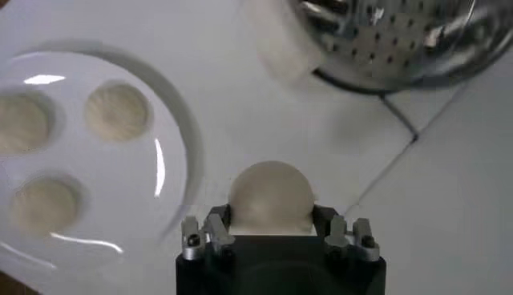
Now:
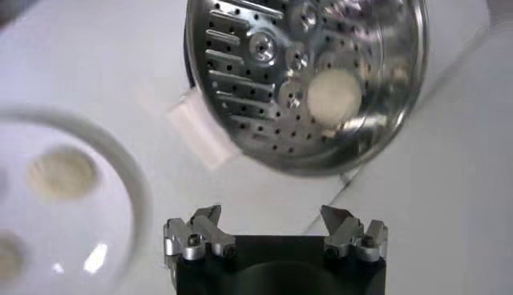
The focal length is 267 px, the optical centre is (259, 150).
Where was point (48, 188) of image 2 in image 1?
[102, 129]
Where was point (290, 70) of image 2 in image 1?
out of view
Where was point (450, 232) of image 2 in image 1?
out of view
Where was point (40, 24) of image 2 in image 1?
out of view
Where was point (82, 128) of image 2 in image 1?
[134, 66]
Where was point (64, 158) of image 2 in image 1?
[117, 96]
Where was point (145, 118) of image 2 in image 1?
[198, 56]
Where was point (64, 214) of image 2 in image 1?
[117, 157]
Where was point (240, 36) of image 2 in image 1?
out of view
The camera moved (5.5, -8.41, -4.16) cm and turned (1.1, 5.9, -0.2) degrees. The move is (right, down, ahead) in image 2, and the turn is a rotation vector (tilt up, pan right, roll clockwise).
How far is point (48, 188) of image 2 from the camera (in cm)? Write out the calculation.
Same point in image 1: (102, 129)
Lens distortion: small
Corrected for the turn = (102, 129) rotated by (-1.1, -5.9, 0.2) degrees = (63, 132)
Parallax in y = 132 − 188 = -56 px
Pixels from centre = 132 − 150 = -18 px
Depth = (focal length × move down − pixels from centre × move ahead) ÷ parallax = (267 × (-8.41) − (-18) × (-4.16)) ÷ (-56) = (-2245.47 − 74.88) ÷ (-56) = -2320.35 ÷ (-56) = 41.4 cm
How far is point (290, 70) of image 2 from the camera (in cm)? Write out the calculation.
Same point in image 1: out of view, so can't triangulate
Estimated depth ≈ 36.1 cm
